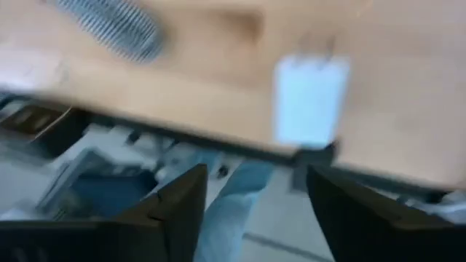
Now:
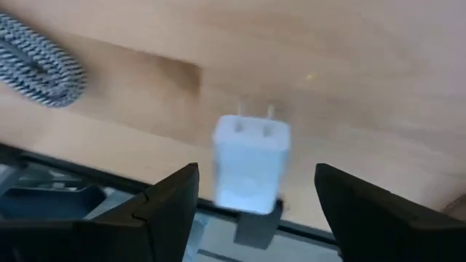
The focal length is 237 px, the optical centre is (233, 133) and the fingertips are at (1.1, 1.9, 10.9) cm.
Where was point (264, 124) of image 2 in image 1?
[321, 61]
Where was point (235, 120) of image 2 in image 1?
[295, 59]
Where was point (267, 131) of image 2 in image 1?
[323, 67]
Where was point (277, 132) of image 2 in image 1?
[332, 67]
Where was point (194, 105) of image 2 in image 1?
[254, 53]
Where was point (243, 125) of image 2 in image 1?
[301, 63]
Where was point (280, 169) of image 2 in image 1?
[336, 105]
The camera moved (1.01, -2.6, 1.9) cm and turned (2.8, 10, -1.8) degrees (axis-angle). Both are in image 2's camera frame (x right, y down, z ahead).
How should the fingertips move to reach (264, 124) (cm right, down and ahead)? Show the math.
Same point in image 1: (321, 61)
Lens distortion: small
Without the rotation = (321, 61) rotated by (-2.8, -10, 1.8) degrees = (277, 79)
Shift in y = 79 - 124 = -45 px
Pixels from centre = 79 - 133 = -54 px
Depth = (focal length · move down - pixels from centre · move ahead) / shift = (237 · (-2.6) - (-54) · 1.9) / (-45) = (-616.2 - (-102.6)) / (-45) = -513.6 / (-45) = 11.4 cm
Right of the camera = (x - centre x) · depth / focal length = (264 - 233) · 11.4 / 237 = 1.5 cm
Down from the camera = (y - centre y) · depth / focal length = (124 - 133) · 11.4 / 237 = -0.4 cm
Offset = (right, down, depth) - fingertips = (1.5, -0.4, 11.4) - (1.1, 1.9, 10.9) = (0.4, -2.3, 0.5) cm
Between the fingers? no
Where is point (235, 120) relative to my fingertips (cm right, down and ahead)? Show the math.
Same point in image 1: (295, 59)
Lens distortion: small
Without the rotation = (295, 59) rotated by (-2.8, -10, 1.8) degrees = (254, 75)
Shift in y = 75 - 120 = -45 px
Pixels from centre = 75 - 133 = -58 px
Depth = (focal length · move down - pixels from centre · move ahead) / shift = (237 · (-2.6) - (-58) · 1.9) / (-45) = (-616.2 - (-110.2)) / (-45) = -506 / (-45) = 11.2 cm
Right of the camera = (x - centre x) · depth / focal length = (235 - 233) · 11.2 / 237 = 0.1 cm
Down from the camera = (y - centre y) · depth / focal length = (120 - 133) · 11.2 / 237 = -0.6 cm
Offset = (right, down, depth) - fingertips = (0.1, -0.6, 11.2) - (1.1, 1.9, 10.9) = (-1.0, -2.5, 0.3) cm
Between the fingers? no
